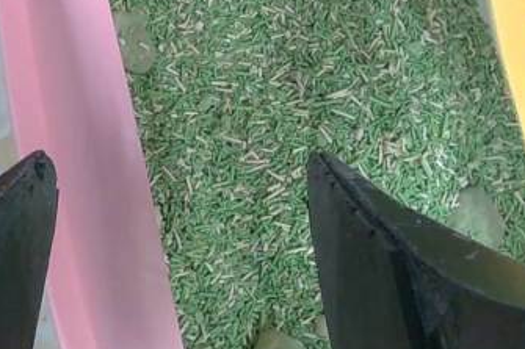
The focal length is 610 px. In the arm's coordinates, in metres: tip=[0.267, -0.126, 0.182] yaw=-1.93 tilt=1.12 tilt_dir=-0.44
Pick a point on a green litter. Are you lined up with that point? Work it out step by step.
Green litter: pixel (315, 22)
Going straight down, the gripper lands at: (133, 204)
Error right in the picture ≈ 0.087 m
Error up in the picture ≈ 0.089 m
Picture right, in the arm's axes = (cos(yaw), sin(yaw)) = (cos(-1.93), sin(-1.93)) = (-0.352, -0.936)
Picture up, in the arm's axes = (-sin(yaw), cos(yaw)) = (0.936, -0.352)
Move = error right × picture right + error up × picture up = 0.087 × (-0.352, -0.936) + 0.089 × (0.936, -0.352) = (0.053, -0.113) m
Goal = tip + move = (0.267, -0.126) + (0.053, -0.113) = (0.320, -0.239) m
Distance to move = √(0.053² + (-0.113)²) = 0.125 m
Lined up (within 0.02 m)? 0.125 ≥ 0.02, so no
